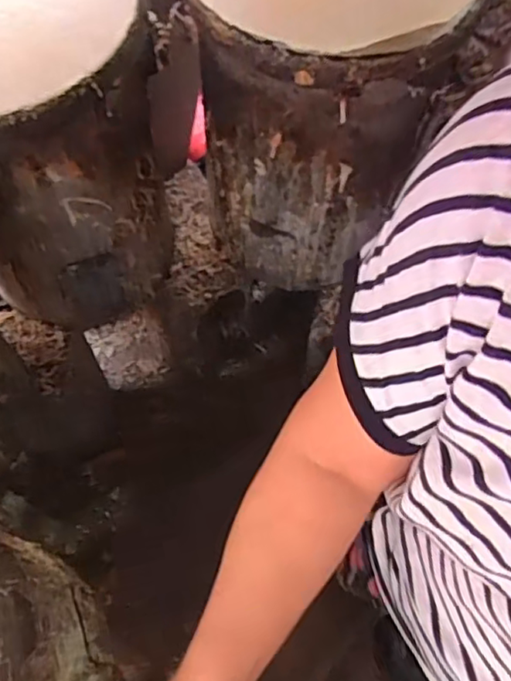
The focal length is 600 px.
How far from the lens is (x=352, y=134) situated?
2.792 feet

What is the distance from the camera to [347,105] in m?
0.786

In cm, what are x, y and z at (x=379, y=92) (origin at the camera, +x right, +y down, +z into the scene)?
(14.9, -30.2, 78.4)

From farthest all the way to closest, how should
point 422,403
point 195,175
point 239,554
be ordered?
1. point 195,175
2. point 239,554
3. point 422,403

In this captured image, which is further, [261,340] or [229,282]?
[261,340]

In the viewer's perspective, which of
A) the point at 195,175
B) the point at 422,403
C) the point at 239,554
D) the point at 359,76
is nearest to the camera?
the point at 422,403

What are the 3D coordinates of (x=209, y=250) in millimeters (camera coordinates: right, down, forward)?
(-95, -175, 1213)

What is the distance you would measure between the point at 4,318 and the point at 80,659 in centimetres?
67.4

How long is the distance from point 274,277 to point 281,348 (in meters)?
0.382

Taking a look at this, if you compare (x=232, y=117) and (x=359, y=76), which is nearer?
(x=359, y=76)

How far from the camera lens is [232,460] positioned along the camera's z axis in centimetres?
137.8

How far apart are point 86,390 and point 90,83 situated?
811 mm

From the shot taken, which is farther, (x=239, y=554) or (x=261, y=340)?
(x=261, y=340)

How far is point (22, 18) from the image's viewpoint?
30.47 inches

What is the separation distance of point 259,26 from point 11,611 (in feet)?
2.315

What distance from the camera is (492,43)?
1.158 metres

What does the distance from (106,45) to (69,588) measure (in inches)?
27.07

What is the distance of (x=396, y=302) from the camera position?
0.297m

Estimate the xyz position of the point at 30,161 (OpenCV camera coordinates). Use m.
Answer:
(-0.289, -0.225, 0.771)

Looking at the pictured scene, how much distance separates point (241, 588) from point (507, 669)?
0.535ft

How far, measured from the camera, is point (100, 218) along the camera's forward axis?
90.6 cm

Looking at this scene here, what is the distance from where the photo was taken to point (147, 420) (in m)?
1.412

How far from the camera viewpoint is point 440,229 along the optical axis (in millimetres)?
261
